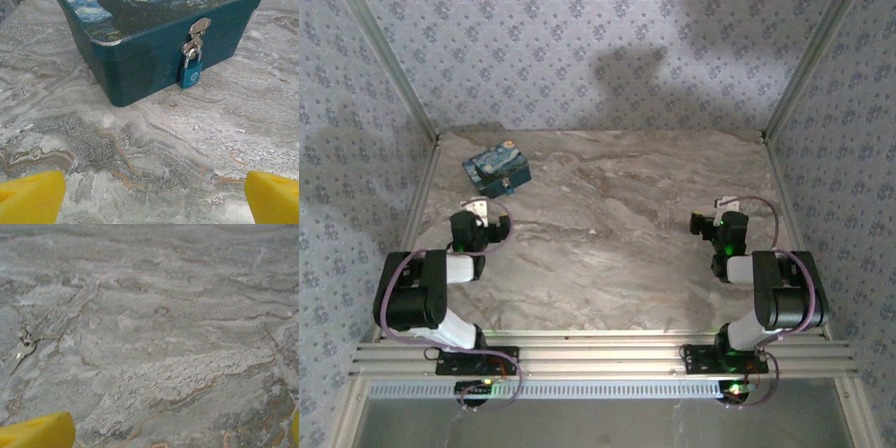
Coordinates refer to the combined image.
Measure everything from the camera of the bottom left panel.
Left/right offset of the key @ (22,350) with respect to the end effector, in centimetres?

Left by 13.3 cm.

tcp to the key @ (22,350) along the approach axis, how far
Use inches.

Roughly 3.5 in.

